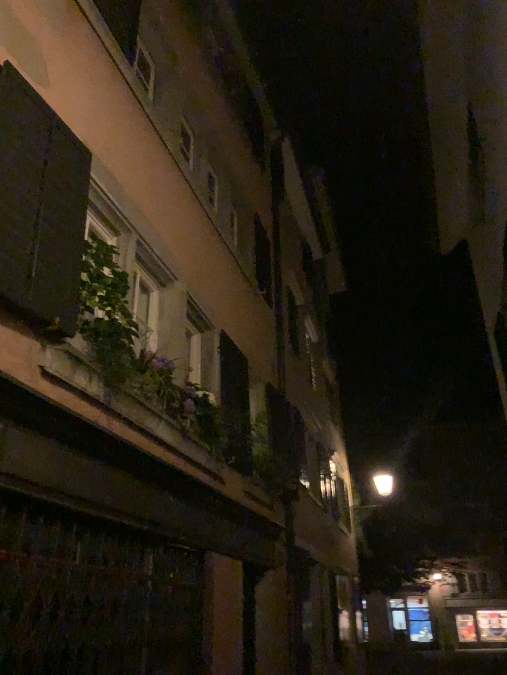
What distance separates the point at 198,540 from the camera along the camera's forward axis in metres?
4.55

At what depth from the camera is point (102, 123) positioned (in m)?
4.14

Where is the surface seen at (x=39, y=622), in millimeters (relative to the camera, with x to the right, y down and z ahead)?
(-1028, 1412, 2729)

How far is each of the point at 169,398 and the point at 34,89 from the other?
222 cm

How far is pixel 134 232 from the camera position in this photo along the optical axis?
14.9 feet

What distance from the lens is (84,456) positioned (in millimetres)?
3133

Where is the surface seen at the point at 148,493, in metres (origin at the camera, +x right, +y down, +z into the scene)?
(-0.70, 1.09, 3.78)

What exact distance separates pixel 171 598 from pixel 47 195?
2902 mm

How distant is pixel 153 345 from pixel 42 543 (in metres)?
2.27

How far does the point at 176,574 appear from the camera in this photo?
4.21 m

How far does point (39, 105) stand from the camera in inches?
128

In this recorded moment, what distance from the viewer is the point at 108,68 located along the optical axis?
4594mm

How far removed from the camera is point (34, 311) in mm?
2855

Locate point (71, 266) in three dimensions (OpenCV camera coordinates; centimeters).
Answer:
(-102, -36, 319)

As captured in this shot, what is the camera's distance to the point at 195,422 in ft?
15.0
